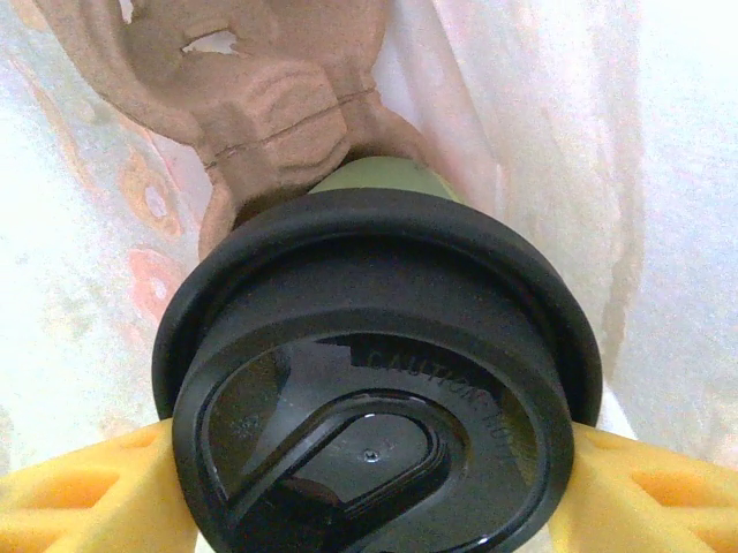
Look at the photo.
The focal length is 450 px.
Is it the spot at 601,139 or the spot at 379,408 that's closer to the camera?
The spot at 379,408.
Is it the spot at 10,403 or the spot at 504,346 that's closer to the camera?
The spot at 504,346.
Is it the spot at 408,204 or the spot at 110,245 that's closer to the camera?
The spot at 408,204.
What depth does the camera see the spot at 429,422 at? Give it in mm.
76 millimeters.
